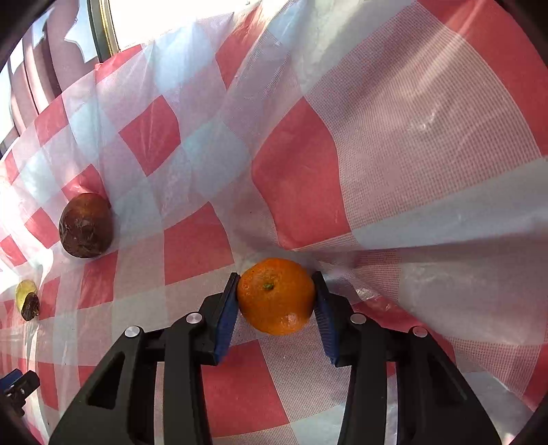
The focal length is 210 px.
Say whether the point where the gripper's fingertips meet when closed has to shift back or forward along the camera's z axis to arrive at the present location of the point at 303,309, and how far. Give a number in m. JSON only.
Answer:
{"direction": "back", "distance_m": 0.036}

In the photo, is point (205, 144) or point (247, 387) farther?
point (205, 144)

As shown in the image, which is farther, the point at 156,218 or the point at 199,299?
the point at 156,218

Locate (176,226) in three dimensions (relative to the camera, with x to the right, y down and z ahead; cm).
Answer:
(-8.5, -0.1, 16.9)

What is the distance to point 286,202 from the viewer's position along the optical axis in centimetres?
9.7

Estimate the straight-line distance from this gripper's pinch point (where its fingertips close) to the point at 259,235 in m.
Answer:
0.033

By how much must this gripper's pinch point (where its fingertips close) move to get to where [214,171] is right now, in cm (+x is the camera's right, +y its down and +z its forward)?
(-4.3, -7.5, 0.9)

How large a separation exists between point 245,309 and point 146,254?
0.374 ft

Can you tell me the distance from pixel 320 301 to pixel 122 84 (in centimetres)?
22.0

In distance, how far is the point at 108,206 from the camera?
170 mm

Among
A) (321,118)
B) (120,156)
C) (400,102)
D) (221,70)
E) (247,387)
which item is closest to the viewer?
(400,102)

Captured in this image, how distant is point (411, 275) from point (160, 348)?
3.74 inches

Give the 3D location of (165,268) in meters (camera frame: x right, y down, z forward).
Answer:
(-0.086, 0.032, 0.147)

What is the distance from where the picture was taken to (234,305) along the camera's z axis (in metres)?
0.097

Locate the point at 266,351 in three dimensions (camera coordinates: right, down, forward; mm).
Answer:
(-5, 70, 105)

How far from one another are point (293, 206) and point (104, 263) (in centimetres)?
19.1

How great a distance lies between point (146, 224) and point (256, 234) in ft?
0.383

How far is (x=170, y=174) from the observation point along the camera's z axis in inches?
6.31

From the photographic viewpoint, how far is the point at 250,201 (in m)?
0.125

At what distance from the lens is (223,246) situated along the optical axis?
15.3cm

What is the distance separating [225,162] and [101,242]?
144 mm

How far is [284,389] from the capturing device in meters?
0.090

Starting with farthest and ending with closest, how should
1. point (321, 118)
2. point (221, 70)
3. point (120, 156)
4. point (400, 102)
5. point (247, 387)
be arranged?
1. point (120, 156)
2. point (221, 70)
3. point (247, 387)
4. point (321, 118)
5. point (400, 102)

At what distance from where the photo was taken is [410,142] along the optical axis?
0.135 feet

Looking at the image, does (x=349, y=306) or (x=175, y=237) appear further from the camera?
(x=175, y=237)

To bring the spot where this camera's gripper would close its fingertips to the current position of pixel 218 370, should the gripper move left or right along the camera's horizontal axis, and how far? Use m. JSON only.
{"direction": "left", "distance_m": 0.034}

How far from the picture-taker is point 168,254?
0.507 feet
